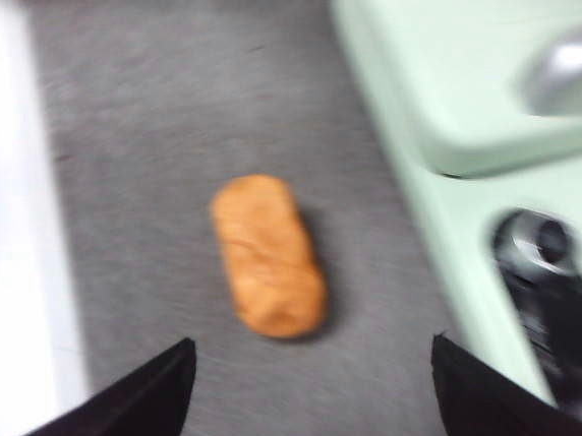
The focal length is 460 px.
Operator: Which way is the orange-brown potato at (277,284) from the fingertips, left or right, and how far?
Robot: 0.020 m left
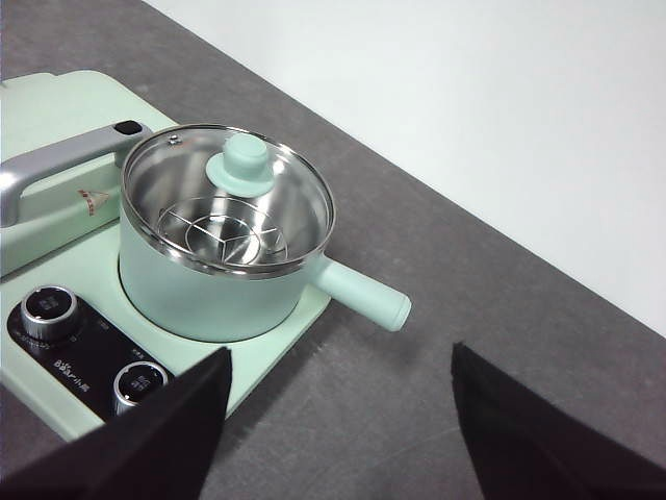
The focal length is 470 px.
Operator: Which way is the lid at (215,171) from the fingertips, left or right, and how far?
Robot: 0.089 m left
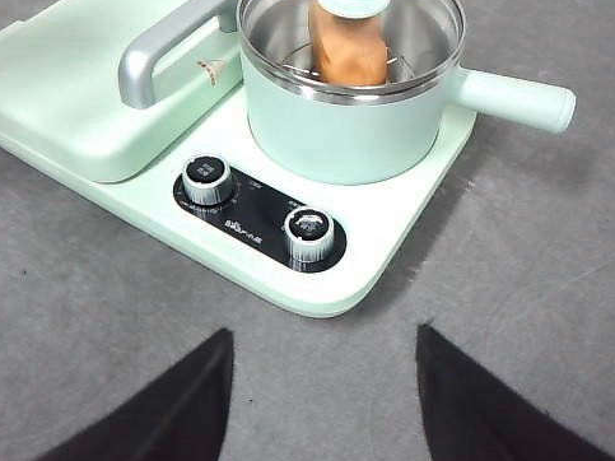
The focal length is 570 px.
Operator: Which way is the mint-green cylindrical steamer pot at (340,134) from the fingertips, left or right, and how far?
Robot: 0.011 m right
